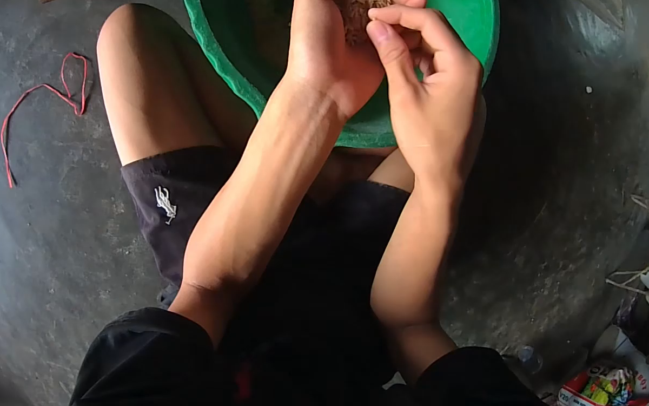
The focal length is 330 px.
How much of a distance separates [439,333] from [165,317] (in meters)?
0.276

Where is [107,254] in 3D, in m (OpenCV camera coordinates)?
(-0.411, 0.113, 0.537)

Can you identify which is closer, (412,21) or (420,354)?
(412,21)

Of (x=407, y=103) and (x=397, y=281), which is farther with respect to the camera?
(x=397, y=281)

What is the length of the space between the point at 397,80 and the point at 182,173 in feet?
0.869

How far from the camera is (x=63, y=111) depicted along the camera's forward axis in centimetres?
44.3

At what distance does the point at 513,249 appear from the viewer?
81.6 cm

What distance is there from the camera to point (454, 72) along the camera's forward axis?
0.191 metres

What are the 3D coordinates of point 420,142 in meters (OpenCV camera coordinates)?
(0.065, -0.039, 0.214)

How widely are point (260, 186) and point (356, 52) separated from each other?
0.126 metres

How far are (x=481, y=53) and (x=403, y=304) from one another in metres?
0.373

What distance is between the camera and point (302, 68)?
0.207 m

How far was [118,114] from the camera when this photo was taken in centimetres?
33.0

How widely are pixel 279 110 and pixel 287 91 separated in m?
0.015

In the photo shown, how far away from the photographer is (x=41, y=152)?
44.7 cm

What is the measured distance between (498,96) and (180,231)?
761 mm

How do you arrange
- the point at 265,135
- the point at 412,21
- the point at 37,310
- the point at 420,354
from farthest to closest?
the point at 37,310, the point at 420,354, the point at 265,135, the point at 412,21

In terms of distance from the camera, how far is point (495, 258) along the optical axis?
80.1 cm

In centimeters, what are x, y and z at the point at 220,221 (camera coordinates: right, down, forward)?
(-9.0, 1.7, 28.0)

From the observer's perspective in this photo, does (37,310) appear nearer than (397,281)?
No

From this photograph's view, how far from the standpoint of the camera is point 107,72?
31.9 centimetres

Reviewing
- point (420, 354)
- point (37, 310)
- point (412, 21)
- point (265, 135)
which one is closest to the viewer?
point (412, 21)

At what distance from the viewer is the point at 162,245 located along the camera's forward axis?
362 millimetres
